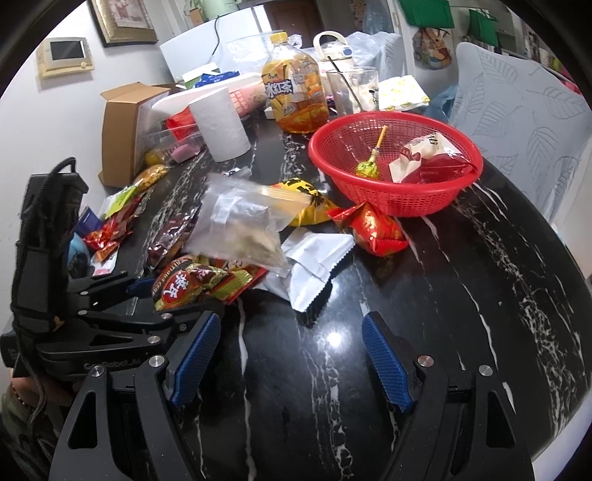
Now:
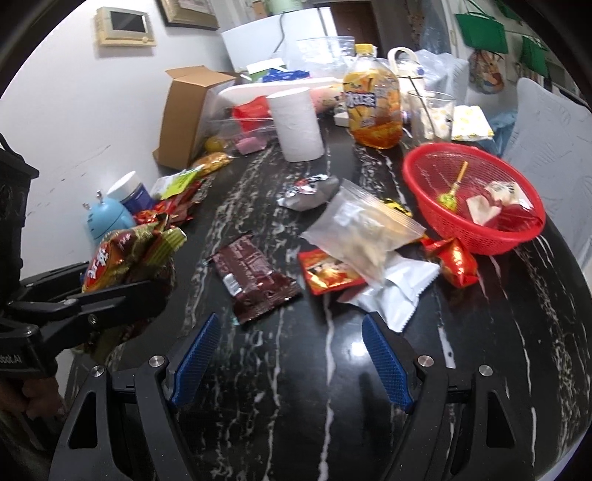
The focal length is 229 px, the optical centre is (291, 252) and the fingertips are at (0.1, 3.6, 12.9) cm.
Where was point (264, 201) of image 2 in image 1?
[191, 204]
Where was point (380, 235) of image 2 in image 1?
[267, 218]
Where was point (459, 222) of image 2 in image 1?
[370, 185]
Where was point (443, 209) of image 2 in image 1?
[351, 176]
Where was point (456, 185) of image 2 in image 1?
[375, 151]
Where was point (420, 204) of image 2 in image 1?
[329, 177]
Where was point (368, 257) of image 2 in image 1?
[261, 244]
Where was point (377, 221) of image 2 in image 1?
[259, 205]
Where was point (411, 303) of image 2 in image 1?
[320, 280]
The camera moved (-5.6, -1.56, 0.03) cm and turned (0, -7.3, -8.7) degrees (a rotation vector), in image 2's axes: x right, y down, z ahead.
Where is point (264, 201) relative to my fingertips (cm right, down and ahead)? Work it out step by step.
Match in image 1: (191, 204)
Lens distortion: too large to triangulate
Depth ≈ 32.6 cm
Right of the camera ≈ -3.9 cm
Down from the camera ≈ -7.4 cm
Offset = (right, down, depth) − fingertips = (-3.9, -7.4, 32.6) − (0.1, 3.6, 12.9) = (-4.0, -11.0, 19.7) cm
Between the fingers? no
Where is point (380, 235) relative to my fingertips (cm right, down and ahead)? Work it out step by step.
Match in image 1: (267, 218)
Lens distortion: small
Corrected for the turn = (267, 218) rotated by (0, 7.3, 8.7) degrees = (302, 217)
Disparity in x = 302 − 380 = -78 px
Pixels from centre = 302 − 291 = 11 px
Depth = (focal length × move right − pixels from centre × move ahead) ÷ disparity = (229 × (-5.6) − 11 × 0.03) ÷ (-78) = (-1282.4 − 0.33) ÷ (-78) = -1282.73 ÷ (-78) = 16.4 cm
Right of the camera ≈ 6.8 cm
Down from the camera ≈ -1.3 cm
Offset = (right, down, depth) − fingertips = (6.8, -1.3, 16.4) − (0.1, 3.6, 12.9) = (6.7, -4.9, 3.5) cm
Between the fingers? no
